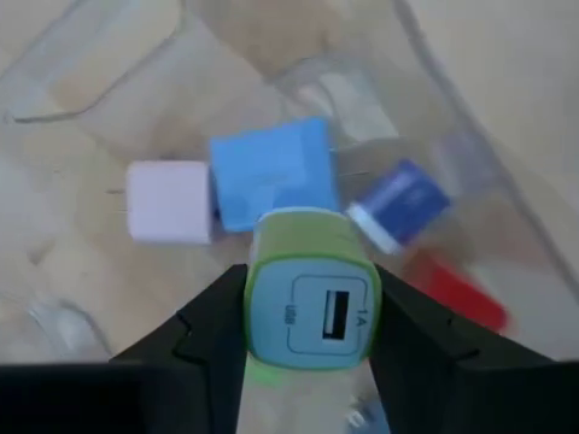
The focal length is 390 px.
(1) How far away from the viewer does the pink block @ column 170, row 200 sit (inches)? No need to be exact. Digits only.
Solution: 8
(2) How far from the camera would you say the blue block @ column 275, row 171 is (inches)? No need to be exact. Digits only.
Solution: 7
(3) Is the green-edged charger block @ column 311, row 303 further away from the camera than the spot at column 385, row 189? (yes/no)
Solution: no
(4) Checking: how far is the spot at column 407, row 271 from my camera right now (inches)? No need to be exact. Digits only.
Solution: 8
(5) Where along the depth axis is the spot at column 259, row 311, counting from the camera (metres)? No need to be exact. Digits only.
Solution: 0.08
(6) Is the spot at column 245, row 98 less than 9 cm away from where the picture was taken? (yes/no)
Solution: no
